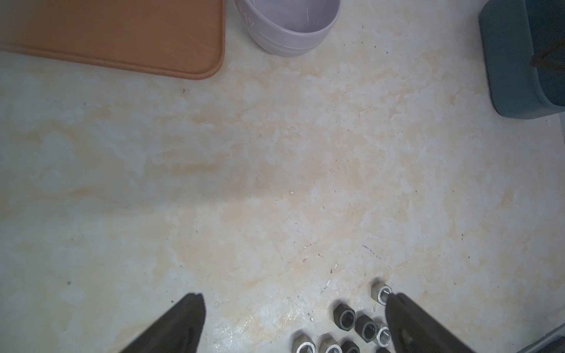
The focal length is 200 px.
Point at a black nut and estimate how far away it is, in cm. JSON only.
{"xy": [344, 314], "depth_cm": 24.2}
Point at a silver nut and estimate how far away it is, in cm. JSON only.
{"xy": [301, 342], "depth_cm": 22.2}
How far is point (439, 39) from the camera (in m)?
0.35
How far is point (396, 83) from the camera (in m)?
0.31
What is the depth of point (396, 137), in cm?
29.7
